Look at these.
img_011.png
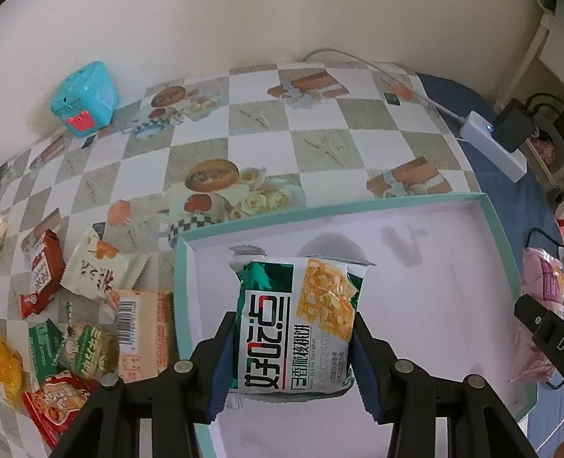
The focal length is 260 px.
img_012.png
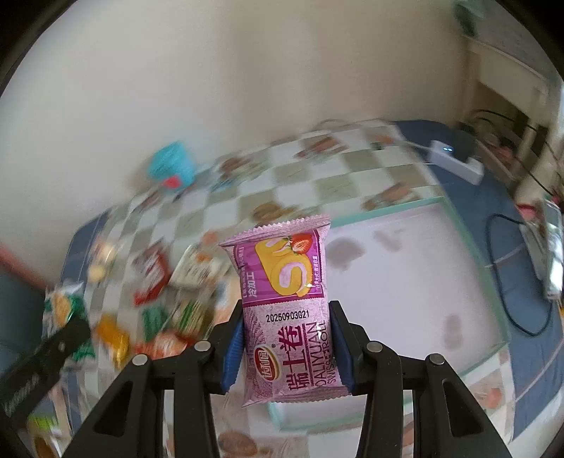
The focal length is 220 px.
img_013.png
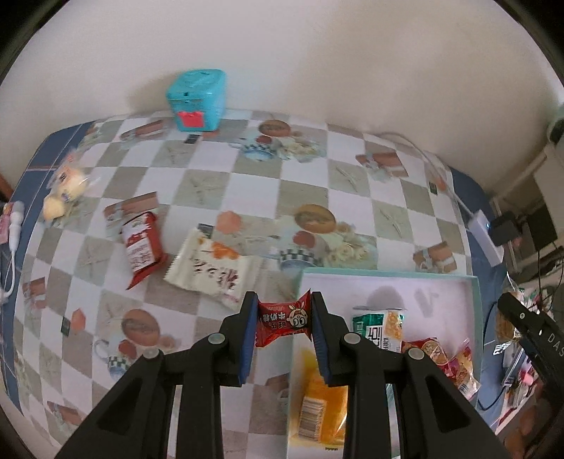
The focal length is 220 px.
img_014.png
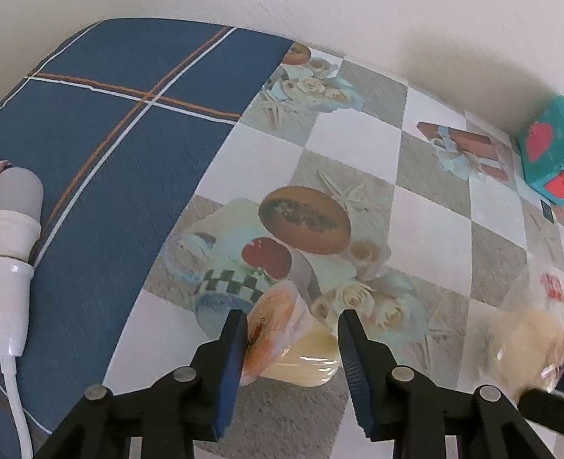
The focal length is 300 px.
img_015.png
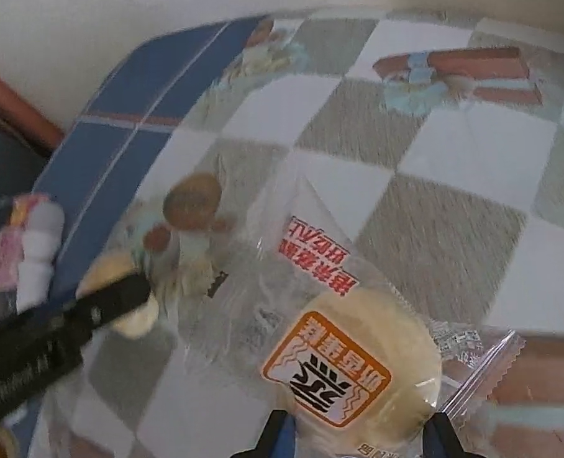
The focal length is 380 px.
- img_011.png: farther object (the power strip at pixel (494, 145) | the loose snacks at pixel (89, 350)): the power strip
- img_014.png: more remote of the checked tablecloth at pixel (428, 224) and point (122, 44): point (122, 44)
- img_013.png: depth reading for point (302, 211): 26 cm
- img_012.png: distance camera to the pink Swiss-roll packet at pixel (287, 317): 9 cm
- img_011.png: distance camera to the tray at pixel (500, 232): 19 cm
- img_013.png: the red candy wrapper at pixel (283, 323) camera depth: 11 cm
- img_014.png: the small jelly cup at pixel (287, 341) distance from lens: 10 cm
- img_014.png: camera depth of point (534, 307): 16 cm
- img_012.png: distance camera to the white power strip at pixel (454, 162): 29 cm
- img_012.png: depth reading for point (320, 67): 31 cm
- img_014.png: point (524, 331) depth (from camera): 14 cm
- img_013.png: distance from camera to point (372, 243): 26 cm
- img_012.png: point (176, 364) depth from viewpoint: 7 cm
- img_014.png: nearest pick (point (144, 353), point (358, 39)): point (144, 353)
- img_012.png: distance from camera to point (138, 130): 35 cm
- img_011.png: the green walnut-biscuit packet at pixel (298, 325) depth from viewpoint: 10 cm
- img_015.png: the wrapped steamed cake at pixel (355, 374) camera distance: 9 cm
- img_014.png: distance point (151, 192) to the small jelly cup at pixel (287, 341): 12 cm
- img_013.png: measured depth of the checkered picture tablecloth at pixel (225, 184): 27 cm
